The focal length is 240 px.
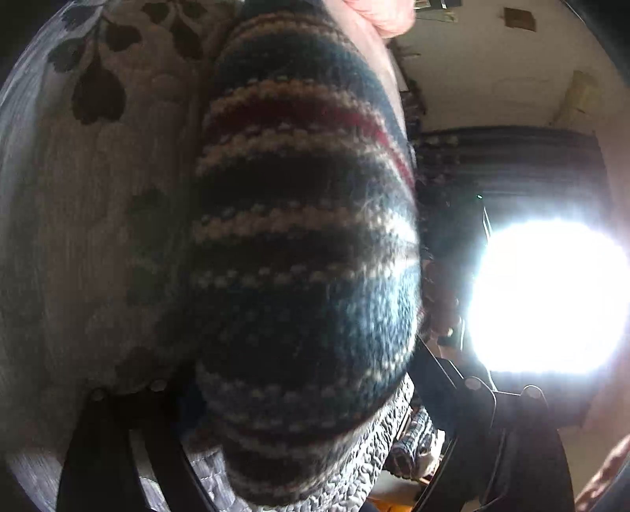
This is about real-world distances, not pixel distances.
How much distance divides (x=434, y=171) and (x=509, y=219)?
88.2cm

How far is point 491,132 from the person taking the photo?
64.28 inches

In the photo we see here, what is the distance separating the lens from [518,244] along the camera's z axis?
1695 millimetres

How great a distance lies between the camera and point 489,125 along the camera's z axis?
5.454 feet

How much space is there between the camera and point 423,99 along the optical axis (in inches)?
64.52

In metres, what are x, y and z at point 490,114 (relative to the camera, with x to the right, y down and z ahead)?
(1.712, -1.495, 1.530)

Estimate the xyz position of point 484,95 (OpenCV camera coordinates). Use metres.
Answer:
(1.520, -1.547, 1.330)

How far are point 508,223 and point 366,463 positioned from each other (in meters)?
2.306

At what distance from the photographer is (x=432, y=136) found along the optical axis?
1.986 metres

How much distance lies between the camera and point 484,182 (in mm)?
1758

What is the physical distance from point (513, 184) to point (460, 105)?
2.926 feet

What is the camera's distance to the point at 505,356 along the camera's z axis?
71.83 inches

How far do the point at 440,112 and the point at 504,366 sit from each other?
2670 mm

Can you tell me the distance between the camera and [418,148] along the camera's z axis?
2.077 metres

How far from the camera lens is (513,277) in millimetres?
1761

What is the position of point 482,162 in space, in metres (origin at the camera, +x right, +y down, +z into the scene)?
(1.607, -1.008, 1.744)
